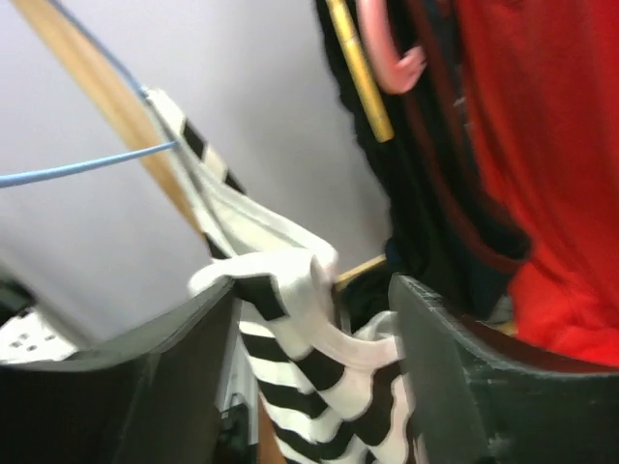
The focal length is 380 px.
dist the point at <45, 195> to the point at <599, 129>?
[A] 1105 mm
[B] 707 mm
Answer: [B] 707 mm
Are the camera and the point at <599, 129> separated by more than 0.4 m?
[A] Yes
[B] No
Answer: [B] No
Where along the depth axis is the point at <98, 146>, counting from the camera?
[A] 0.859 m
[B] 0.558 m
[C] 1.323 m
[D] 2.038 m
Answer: [B] 0.558 m
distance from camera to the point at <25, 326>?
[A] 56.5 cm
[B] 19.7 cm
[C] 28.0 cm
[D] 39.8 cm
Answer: [D] 39.8 cm
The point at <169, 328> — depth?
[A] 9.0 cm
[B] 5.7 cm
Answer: [A] 9.0 cm
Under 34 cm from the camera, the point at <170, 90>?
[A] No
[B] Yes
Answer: [A] No
